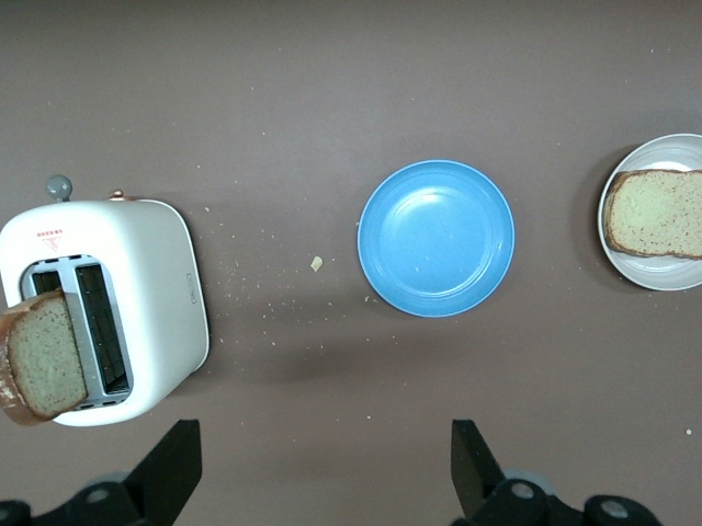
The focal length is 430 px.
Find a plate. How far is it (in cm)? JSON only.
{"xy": [434, 225], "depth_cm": 54.5}
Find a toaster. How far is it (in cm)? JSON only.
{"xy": [117, 252], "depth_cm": 39.6}
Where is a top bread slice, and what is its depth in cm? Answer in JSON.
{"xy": [652, 218], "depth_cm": 53.6}
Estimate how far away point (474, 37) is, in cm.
52.6
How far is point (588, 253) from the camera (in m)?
0.56
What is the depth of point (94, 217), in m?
0.39
